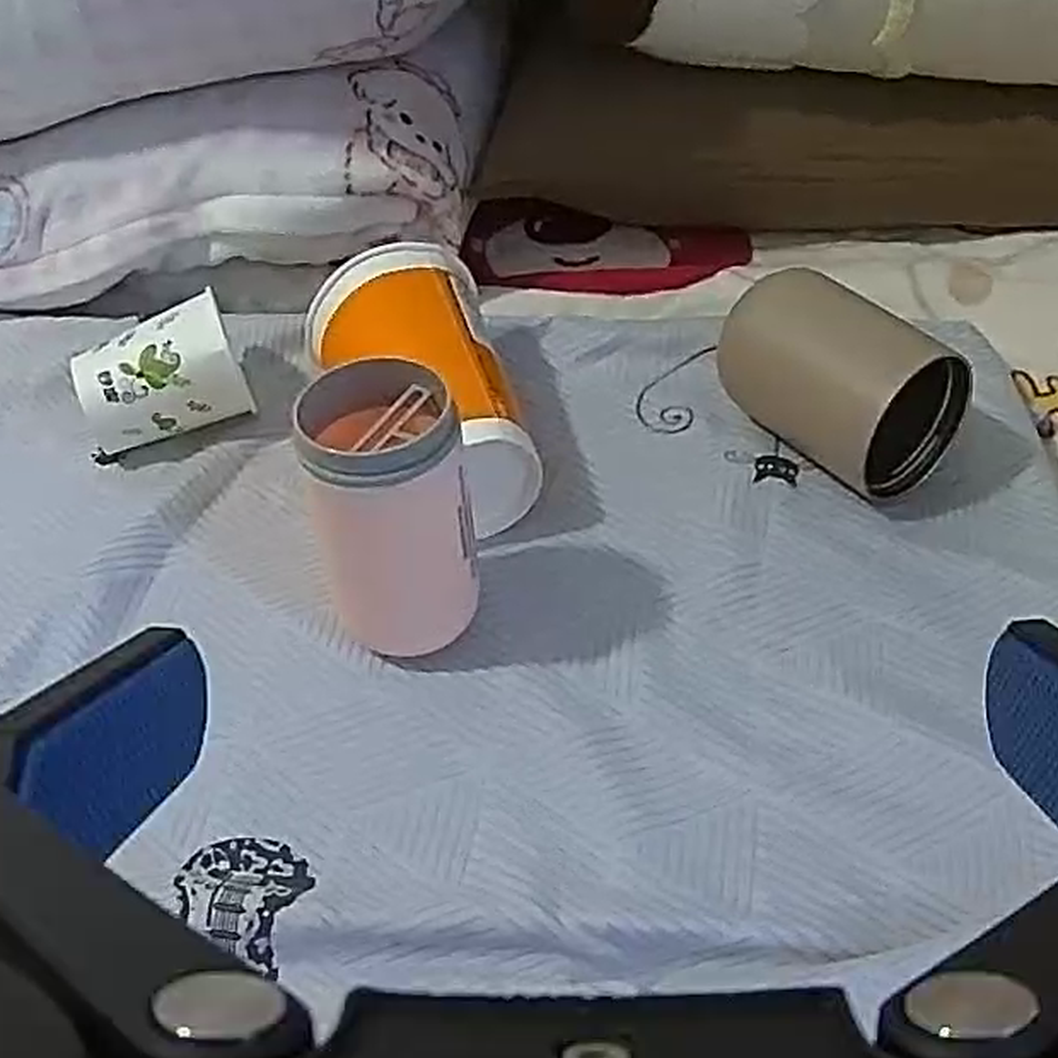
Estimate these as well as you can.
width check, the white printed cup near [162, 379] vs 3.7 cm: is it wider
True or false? true
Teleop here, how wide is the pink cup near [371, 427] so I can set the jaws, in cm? around 6.0 cm
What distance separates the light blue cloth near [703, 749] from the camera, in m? around 0.479 m
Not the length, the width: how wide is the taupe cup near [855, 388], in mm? around 76 mm
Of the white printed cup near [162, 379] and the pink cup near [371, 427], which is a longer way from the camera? the white printed cup
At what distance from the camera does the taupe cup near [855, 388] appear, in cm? around 55.9 cm
